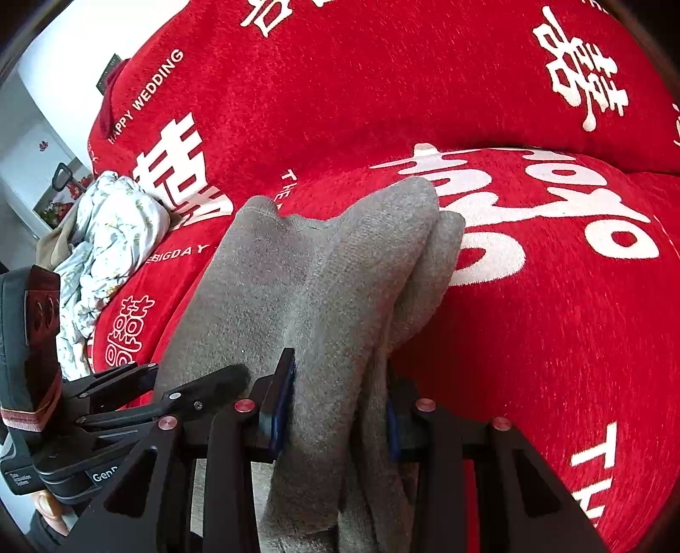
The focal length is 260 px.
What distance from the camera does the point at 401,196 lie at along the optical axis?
0.13 metres

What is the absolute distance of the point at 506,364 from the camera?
0.14 meters

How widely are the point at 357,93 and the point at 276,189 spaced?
0.26 metres

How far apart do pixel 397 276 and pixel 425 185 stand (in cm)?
6.2

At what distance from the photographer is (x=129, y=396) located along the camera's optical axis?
13.3 centimetres

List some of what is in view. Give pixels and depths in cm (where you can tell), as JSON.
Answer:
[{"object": "crumpled white floral cloth", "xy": [106, 238]}, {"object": "grey garment", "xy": [340, 281], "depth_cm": 11.6}]

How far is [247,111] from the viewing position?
1.222ft

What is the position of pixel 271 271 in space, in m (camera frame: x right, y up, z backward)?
(-0.045, 0.014, -0.185)

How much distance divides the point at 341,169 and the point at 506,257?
0.33 meters

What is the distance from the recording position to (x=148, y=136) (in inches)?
19.17

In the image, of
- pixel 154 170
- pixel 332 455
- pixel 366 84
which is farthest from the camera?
pixel 154 170

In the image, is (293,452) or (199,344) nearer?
(293,452)

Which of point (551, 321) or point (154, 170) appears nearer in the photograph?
point (551, 321)

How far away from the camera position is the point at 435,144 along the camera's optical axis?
13.37 inches

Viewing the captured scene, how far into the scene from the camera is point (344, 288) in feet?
0.37

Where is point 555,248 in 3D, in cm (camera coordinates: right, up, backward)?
(19.6, 3.7, -16.7)

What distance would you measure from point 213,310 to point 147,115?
0.70 metres

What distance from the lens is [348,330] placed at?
10.0 centimetres
